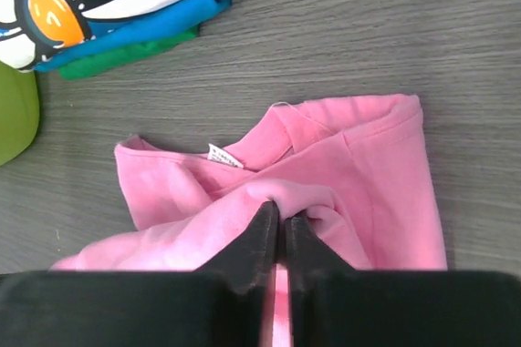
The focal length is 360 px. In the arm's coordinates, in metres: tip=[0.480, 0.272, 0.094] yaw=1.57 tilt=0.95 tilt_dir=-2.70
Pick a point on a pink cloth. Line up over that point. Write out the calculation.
Pink cloth: at (344, 158)
Going straight down, the gripper lands at: (334, 200)
Error right in the picture ≈ 0.006 m
Error up in the picture ≈ 0.023 m
Picture right, in the arm's axes = (cos(yaw), sin(yaw)) = (cos(1.57), sin(1.57)) = (0.001, 1.000)
Picture up, in the arm's axes = (-sin(yaw), cos(yaw)) = (-1.000, 0.001)
Move = error right * picture right + error up * picture up = 0.006 * (0.001, 1.000) + 0.023 * (-1.000, 0.001) = (-0.023, 0.006) m
Goal = tip + move = (0.480, 0.272) + (-0.023, 0.006) = (0.457, 0.278) m
Distance to move = sqrt((-0.023)^2 + 0.006^2) = 0.024 m
Lined up before moving (within 0.02 m)? 0.024 >= 0.02, so no
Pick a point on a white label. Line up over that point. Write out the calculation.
White label: at (216, 154)
Going straight down, the gripper lands at: (334, 200)
Error right in the picture ≈ -0.090 m
Error up in the picture ≈ 0.025 m
Picture right, in the arm's axes = (cos(yaw), sin(yaw)) = (cos(1.57), sin(1.57)) = (0.001, 1.000)
Picture up, in the arm's axes = (-sin(yaw), cos(yaw)) = (-1.000, 0.001)
Move = error right * picture right + error up * picture up = -0.090 * (0.001, 1.000) + 0.025 * (-1.000, 0.001) = (-0.025, -0.090) m
Goal = tip + move = (0.480, 0.272) + (-0.025, -0.090) = (0.455, 0.182) m
Distance to move = sqrt((-0.025)^2 + (-0.090)^2) = 0.093 m
Lined up before moving (within 0.02 m)? 0.093 >= 0.02, so no
